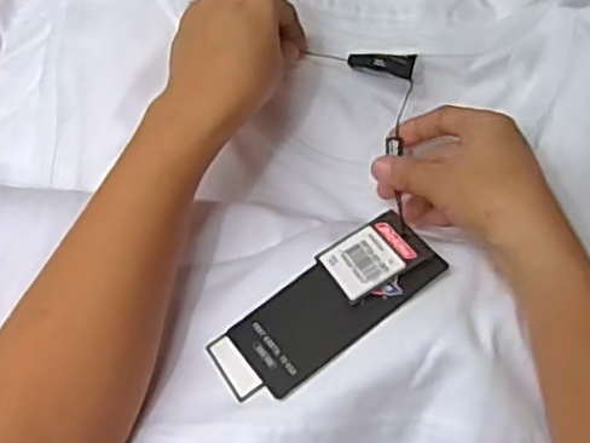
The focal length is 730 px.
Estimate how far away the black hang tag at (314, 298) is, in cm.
37.0
